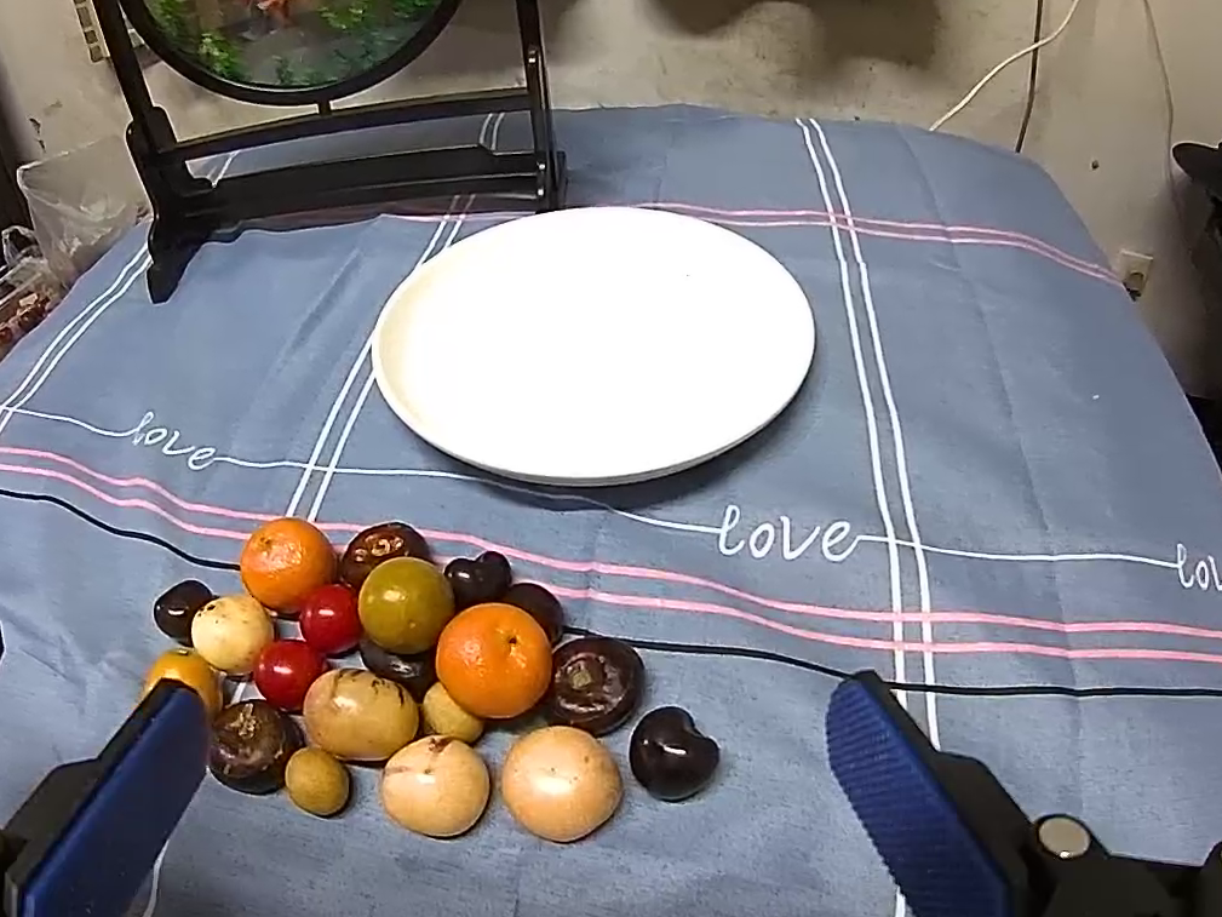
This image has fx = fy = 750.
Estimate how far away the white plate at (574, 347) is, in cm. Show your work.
Physical span ~ 25.3 cm
Opposite edges: (373, 345), (813, 345)
Apparent span = 813 - 373 = 440 px
Depth = focal length * physical span / apparent span = 750 * 25.3 / 440 = 43.1 cm
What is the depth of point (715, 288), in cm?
45.7
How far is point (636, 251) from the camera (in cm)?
48.9
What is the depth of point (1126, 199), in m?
0.92
